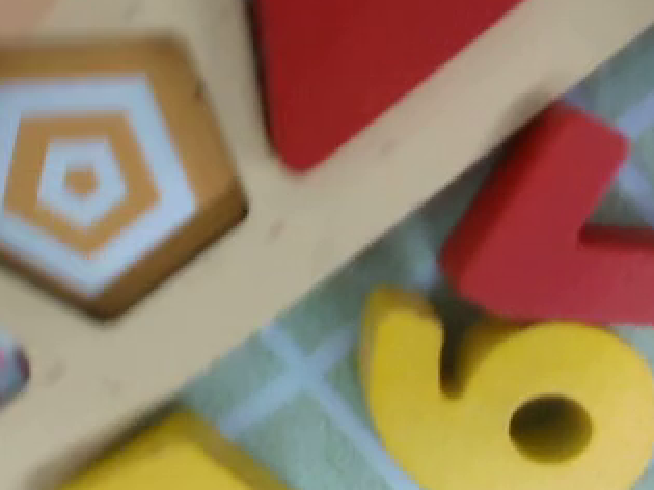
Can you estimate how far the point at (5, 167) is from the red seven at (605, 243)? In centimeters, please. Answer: The direct distance between the red seven at (605, 243) and the point at (5, 167) works out to 7.2 cm.
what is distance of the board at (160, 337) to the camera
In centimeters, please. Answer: From where the picture was taken, the board at (160, 337) is about 15.4 cm away.
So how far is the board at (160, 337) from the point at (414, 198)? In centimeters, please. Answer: A straight line from the board at (160, 337) to the point at (414, 198) would be 3.5 cm long.
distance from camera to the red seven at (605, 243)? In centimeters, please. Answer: The red seven at (605, 243) has a depth from the camera of 15.4 cm.
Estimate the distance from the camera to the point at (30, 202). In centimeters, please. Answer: The point at (30, 202) is at a depth of 15.1 cm.
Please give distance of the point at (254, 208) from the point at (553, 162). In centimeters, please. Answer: The 3D distance between the point at (254, 208) and the point at (553, 162) comes to 3.5 cm.
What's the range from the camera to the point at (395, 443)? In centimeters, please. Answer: The point at (395, 443) has a depth from the camera of 15.6 cm.
